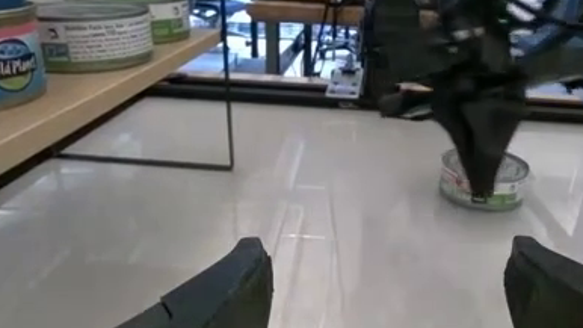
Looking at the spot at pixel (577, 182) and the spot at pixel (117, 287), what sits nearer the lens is the spot at pixel (117, 287).
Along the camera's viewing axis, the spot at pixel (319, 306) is 12 inches out.
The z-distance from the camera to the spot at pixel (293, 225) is 15 inches.
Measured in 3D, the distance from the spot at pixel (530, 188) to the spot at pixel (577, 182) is 2 inches.
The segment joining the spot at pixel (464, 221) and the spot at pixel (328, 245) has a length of 5 inches.
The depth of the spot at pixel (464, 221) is 16 inches.
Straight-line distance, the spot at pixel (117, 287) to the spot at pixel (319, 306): 5 inches.
